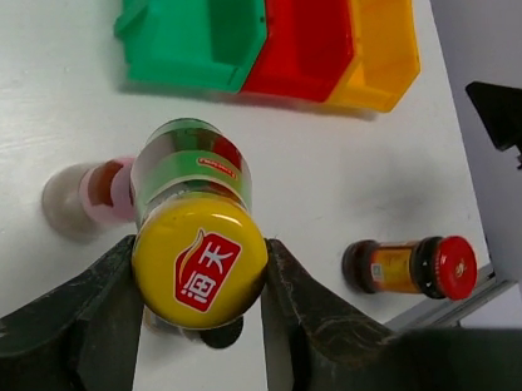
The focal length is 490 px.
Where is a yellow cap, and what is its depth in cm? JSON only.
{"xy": [198, 251], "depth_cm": 12.4}
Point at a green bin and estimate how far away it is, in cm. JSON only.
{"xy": [190, 25], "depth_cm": 50.8}
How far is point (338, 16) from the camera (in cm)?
53.4
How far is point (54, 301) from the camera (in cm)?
9.4
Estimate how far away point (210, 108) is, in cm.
51.3
